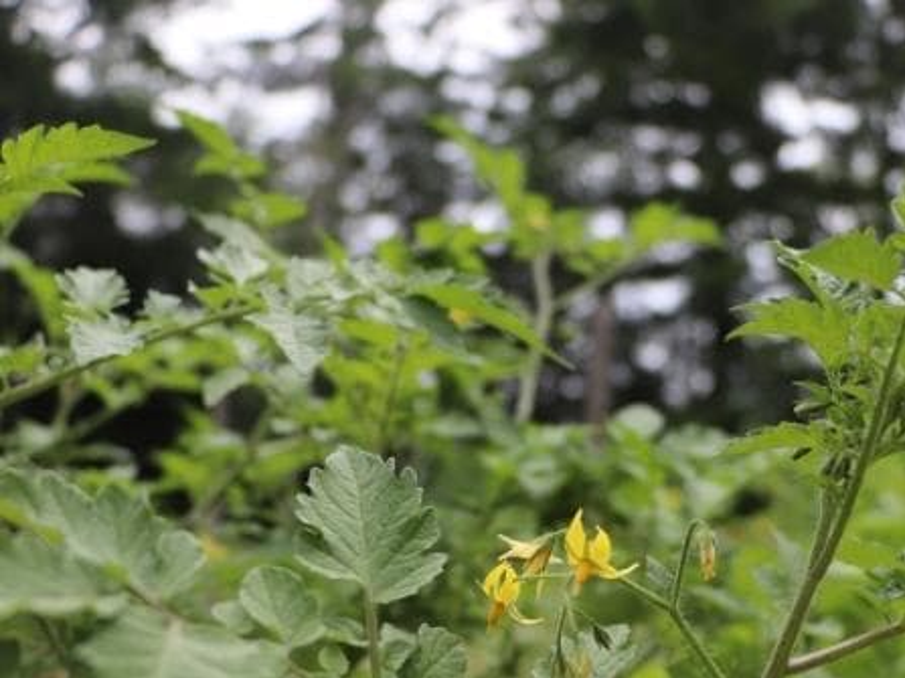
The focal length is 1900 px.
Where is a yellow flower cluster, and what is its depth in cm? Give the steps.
Position in the image: (537, 565)
Edges: (482, 591), (610, 541)
Apparent span = √((610 − 482)² + (591 − 541)²) = 137 px
True span ≈ 4.8 cm
Distance = focal length × true span ÷ apparent span = 1900 × 4.8 ÷ 137 = 66.6 cm
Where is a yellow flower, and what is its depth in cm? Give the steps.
Position in the image: (590, 553)
Edges: (569, 525), (610, 577)
Apparent span = √((610 − 569)² + (577 − 525)²) = 66 px
True span ≈ 2.3 cm
Distance = focal length × true span ÷ apparent span = 1900 × 2.3 ÷ 66 = 66.2 cm
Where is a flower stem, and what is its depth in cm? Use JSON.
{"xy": [810, 579], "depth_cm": 65.4}
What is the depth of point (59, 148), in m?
0.68
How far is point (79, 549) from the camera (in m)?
0.55
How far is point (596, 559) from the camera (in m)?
0.67
